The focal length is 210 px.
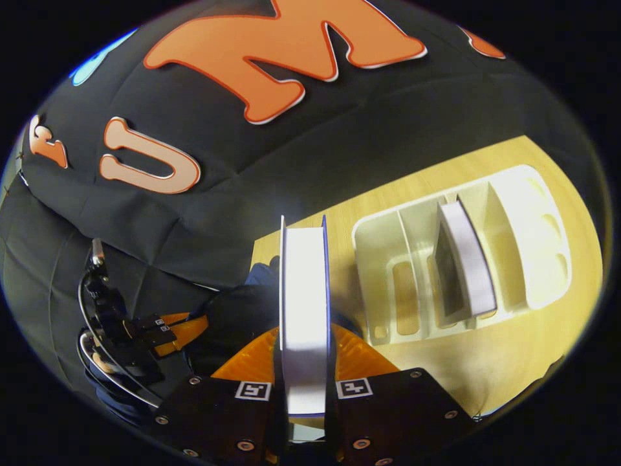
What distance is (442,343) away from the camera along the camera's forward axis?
292 millimetres

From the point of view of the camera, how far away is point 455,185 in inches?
17.47

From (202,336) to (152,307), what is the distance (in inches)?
28.98

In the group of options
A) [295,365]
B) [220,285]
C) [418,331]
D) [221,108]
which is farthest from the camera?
[220,285]

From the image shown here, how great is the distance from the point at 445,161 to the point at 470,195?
303mm

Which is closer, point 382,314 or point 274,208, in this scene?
point 382,314

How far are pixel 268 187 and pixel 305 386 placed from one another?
0.500m

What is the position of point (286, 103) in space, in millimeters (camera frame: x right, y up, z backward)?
(-37, 253, -288)

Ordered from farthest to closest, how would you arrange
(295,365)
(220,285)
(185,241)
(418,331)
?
(220,285)
(185,241)
(418,331)
(295,365)

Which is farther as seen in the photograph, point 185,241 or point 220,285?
point 220,285

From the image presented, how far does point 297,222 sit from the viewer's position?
714 mm

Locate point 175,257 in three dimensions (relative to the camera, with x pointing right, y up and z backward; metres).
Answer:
(-0.479, -0.098, -0.619)

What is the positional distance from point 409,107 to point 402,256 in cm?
36.0

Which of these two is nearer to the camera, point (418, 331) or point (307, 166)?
point (418, 331)

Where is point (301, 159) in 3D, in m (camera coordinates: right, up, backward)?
(-0.017, 0.186, -0.435)

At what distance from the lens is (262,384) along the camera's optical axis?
62 millimetres

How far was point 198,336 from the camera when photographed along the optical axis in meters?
0.288

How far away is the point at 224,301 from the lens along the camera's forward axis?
0.323m

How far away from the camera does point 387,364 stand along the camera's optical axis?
7.7cm

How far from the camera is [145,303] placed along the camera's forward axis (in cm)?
68.7

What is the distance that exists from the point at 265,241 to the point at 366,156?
50.4 cm

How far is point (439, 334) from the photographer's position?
30.4 centimetres

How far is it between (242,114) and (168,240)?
1.772 feet
